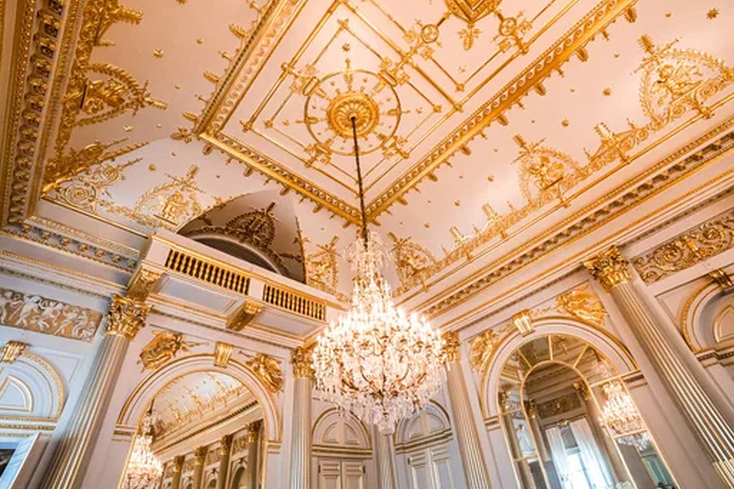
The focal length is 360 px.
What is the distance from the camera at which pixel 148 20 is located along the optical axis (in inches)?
180

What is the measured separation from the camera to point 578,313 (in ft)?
19.2

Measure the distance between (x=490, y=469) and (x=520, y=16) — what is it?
23.2 feet

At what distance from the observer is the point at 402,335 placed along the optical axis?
4.21 metres

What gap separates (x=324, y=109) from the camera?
20.2ft

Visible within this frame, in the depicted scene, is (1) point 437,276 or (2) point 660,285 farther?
(1) point 437,276

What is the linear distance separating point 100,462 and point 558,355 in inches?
275

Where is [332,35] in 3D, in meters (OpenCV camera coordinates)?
(-0.50, -3.09, 5.26)

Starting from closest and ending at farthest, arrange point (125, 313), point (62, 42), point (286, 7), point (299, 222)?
point (62, 42)
point (286, 7)
point (125, 313)
point (299, 222)

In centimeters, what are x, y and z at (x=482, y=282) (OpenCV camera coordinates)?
(227, 74, 698)

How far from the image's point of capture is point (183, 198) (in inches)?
256

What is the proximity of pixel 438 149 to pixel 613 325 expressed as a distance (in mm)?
4098

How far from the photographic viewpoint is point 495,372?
6.60 metres

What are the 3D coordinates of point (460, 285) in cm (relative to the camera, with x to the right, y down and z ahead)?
(188, 82, 720)

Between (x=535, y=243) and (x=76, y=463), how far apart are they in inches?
285

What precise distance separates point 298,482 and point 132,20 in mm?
7266

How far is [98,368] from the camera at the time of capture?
5.20m

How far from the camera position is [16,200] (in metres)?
4.72

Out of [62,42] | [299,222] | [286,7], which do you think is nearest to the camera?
[62,42]

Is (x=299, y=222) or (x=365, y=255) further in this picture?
(x=299, y=222)

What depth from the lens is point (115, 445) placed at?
5.09 meters

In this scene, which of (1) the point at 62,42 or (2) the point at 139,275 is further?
(2) the point at 139,275

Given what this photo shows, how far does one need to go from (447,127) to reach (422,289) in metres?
3.52
